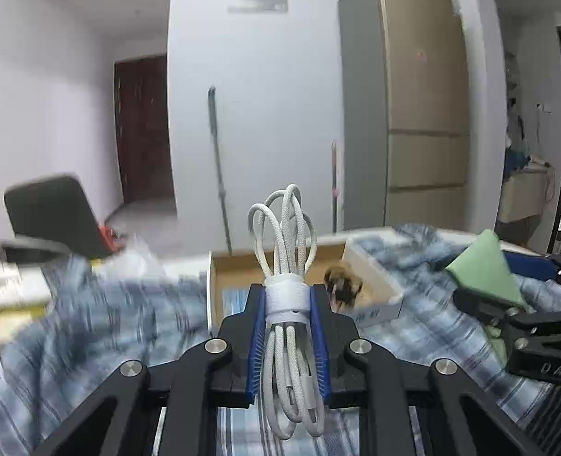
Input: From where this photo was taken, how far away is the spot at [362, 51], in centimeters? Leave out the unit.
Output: 111.2
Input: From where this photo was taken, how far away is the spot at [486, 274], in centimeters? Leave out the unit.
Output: 16.2
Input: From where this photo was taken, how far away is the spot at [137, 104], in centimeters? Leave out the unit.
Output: 336.0
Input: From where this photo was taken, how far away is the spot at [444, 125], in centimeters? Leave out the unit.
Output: 107.6
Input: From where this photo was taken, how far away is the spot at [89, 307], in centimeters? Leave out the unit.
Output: 26.8
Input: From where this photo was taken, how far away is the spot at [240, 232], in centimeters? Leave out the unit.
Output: 154.8
